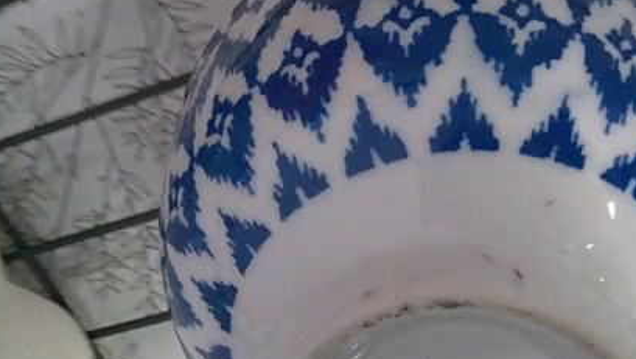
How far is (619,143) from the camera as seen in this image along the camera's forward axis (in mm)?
77

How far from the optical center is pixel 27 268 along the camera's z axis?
0.672 ft

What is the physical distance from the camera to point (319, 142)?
0.278 feet

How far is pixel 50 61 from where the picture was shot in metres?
0.175

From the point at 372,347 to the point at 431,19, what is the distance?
0.135ft

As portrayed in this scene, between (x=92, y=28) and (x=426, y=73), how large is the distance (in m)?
0.111

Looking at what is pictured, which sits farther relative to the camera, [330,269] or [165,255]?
[165,255]

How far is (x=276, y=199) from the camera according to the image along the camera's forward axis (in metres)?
0.089

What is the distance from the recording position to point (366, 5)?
0.089 m

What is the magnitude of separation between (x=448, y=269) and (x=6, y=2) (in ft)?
0.446

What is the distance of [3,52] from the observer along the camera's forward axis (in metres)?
0.176

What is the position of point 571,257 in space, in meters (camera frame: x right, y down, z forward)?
(0.030, 0.009, 0.077)

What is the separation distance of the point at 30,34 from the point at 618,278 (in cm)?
14.7

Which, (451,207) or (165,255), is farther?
(165,255)

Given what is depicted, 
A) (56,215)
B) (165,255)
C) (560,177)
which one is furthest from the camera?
(56,215)

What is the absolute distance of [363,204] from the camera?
0.082 metres

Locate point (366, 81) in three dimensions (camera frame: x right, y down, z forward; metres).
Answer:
(0.006, -0.012, 0.083)

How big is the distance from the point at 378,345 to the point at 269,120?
32 millimetres

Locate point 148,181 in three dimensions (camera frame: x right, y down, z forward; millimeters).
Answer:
(-42, 0, 185)

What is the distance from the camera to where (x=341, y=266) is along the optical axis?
0.274 feet

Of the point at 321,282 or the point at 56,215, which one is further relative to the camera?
the point at 56,215

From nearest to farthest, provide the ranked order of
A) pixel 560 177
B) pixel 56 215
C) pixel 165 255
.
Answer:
pixel 560 177 < pixel 165 255 < pixel 56 215

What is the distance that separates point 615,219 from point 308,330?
4.0 centimetres
